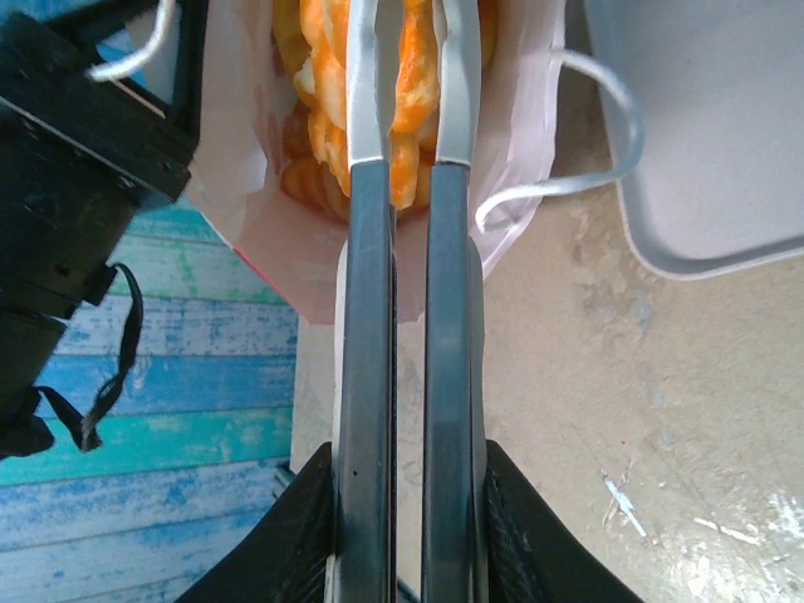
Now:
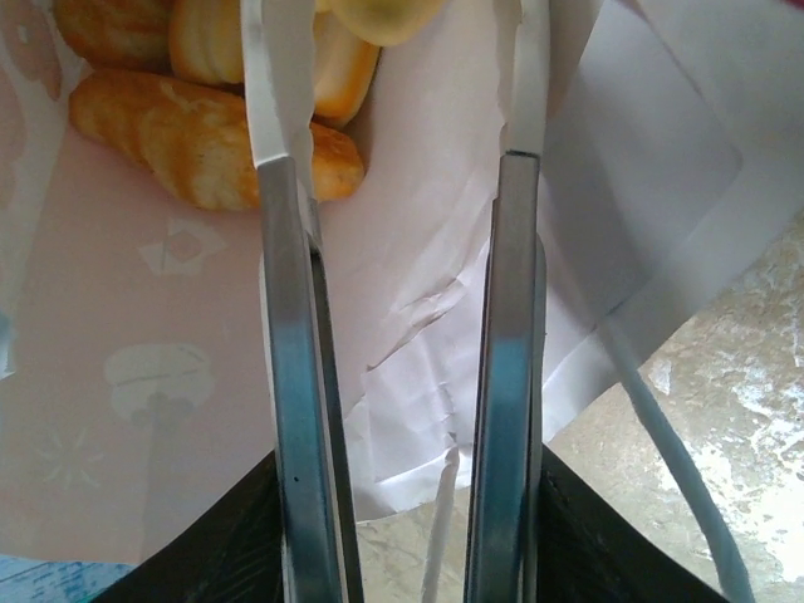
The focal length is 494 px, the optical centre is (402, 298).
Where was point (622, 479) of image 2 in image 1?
[568, 325]
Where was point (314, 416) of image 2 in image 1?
moved
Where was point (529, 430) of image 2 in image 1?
on the gripper
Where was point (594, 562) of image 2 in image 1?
on the gripper
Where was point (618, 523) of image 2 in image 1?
on the gripper
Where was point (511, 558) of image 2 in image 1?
on the gripper
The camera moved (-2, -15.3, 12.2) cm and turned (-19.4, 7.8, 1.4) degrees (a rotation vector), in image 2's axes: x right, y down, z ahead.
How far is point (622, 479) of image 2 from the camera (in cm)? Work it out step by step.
In image 1: (568, 325)
Lens distortion: small
Without the rotation = (568, 325) rotated by (19.4, -7.8, -1.4) degrees = (499, 152)
Shift in y = 152 - 479 = -327 px
Pixels from centre = 152 - 298 = -146 px
Depth = (focal length · move down - pixels from centre · move ahead) / shift = (494 · (-15.3) - (-146) · 12.2) / (-327) = (-7558.2 - (-1781.2)) / (-327) = -5777 / (-327) = 17.7 cm
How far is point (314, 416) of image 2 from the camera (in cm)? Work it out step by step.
In image 1: it moved, so can't triangulate
Depth ≈ 7.9 cm
